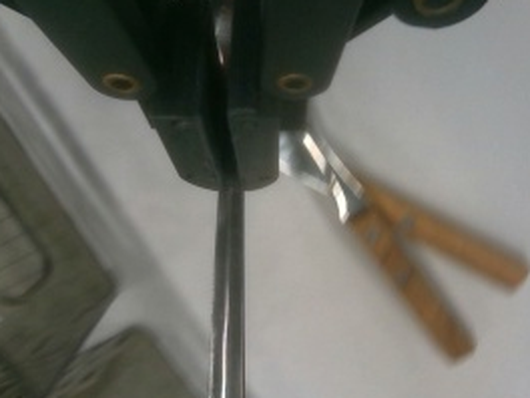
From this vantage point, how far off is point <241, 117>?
0.074 m
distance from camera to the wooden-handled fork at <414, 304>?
0.198 m
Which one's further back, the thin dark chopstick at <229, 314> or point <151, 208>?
point <151, 208>
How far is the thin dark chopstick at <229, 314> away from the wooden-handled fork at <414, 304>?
0.141 m
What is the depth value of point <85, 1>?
0.051 m
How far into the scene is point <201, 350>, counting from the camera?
0.234 m
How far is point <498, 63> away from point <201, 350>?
0.197 m
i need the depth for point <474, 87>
0.179 m
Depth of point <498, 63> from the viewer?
0.175 m
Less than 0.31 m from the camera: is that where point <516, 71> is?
yes
